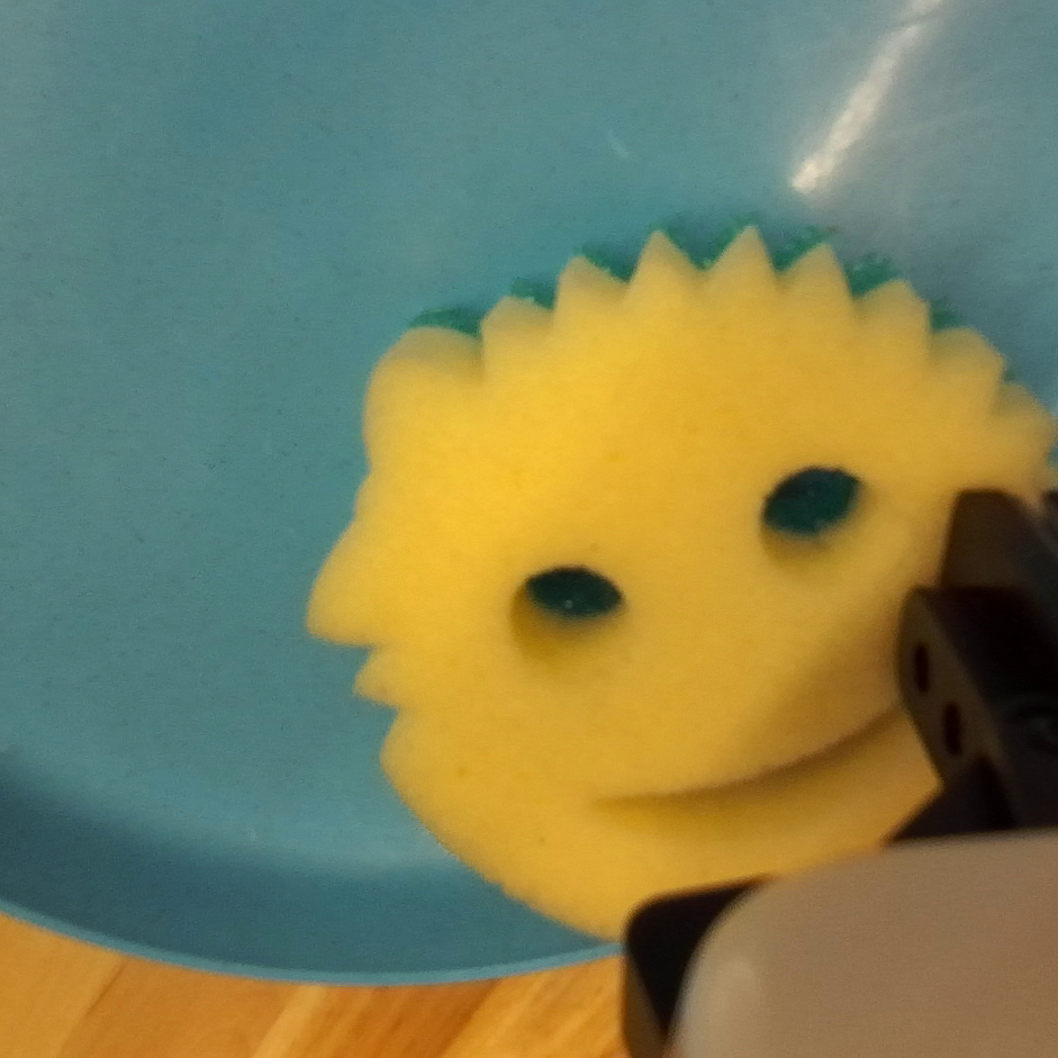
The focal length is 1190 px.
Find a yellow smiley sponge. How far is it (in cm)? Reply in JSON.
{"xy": [675, 461], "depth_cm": 15.0}
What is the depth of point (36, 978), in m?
0.232
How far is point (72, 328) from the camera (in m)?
0.175
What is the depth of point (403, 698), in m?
0.164
